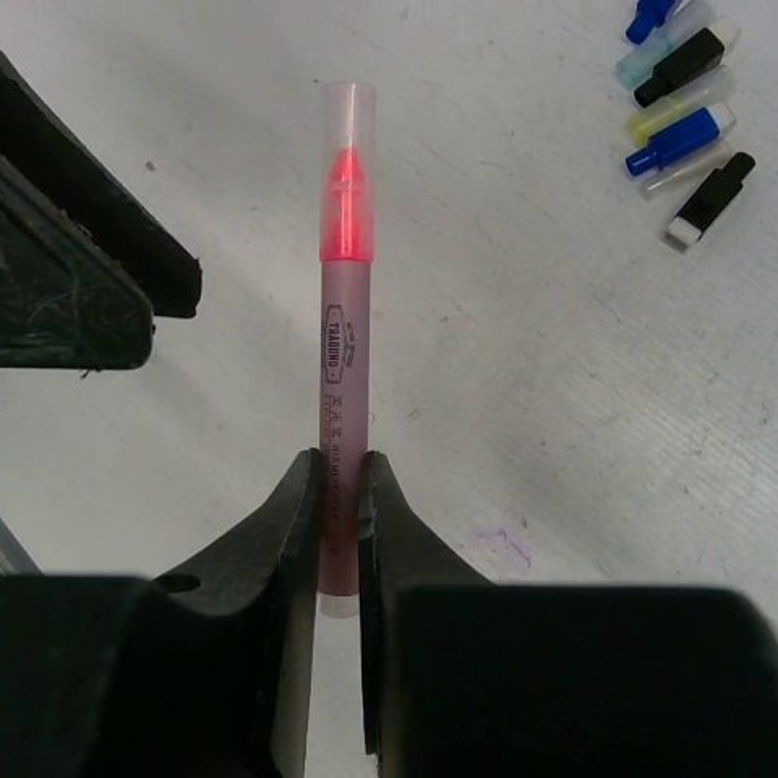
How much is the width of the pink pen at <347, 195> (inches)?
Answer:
approximately 0.4 inches
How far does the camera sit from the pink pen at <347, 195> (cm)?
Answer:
approximately 14.0 centimeters
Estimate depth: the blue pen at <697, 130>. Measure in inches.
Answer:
approximately 9.6 inches
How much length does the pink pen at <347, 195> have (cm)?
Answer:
approximately 11.5 centimeters
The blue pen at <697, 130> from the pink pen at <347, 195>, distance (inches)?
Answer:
approximately 7.1 inches
